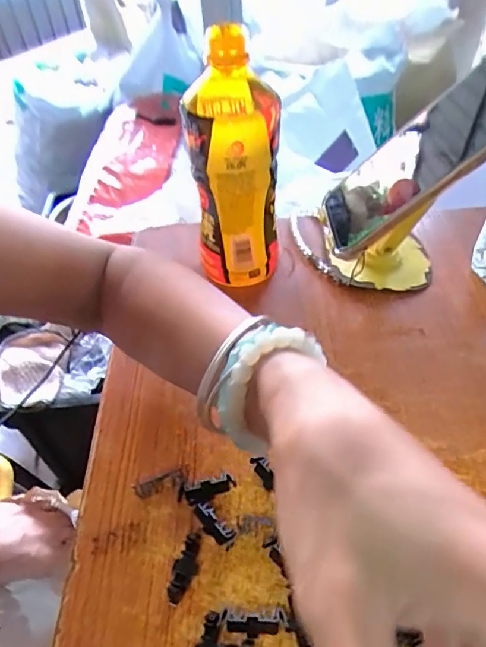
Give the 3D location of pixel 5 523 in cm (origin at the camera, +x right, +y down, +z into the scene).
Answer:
(-23.5, 19.9, 47.1)

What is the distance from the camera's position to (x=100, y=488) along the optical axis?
30.0 cm

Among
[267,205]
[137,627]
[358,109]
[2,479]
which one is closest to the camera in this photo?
[137,627]

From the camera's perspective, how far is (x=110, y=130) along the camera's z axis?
41.00 inches

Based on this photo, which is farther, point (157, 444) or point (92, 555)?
point (157, 444)

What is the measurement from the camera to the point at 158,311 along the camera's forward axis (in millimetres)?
260

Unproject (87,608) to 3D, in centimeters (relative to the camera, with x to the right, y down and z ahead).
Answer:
(-8.5, 15.5, 25.9)

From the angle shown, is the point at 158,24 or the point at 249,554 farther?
the point at 158,24

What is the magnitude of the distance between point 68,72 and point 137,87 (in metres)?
0.269

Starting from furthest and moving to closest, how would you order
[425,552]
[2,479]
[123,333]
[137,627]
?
1. [2,479]
2. [123,333]
3. [137,627]
4. [425,552]

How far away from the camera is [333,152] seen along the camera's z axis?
85.3cm

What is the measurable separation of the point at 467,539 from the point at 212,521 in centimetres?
18.7

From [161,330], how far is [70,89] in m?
1.174

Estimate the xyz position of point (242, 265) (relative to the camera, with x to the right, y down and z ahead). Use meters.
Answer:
(-0.001, -0.049, 0.400)

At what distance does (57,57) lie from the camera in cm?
124.7

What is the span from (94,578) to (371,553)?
20.8 centimetres

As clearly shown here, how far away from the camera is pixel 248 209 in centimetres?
36.6

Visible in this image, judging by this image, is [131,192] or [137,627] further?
[131,192]

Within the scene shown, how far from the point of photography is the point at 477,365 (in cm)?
35.9

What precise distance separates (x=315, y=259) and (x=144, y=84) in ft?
2.723

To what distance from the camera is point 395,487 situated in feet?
0.409

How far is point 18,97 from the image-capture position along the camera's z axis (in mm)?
1148

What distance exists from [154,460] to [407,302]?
0.240 m
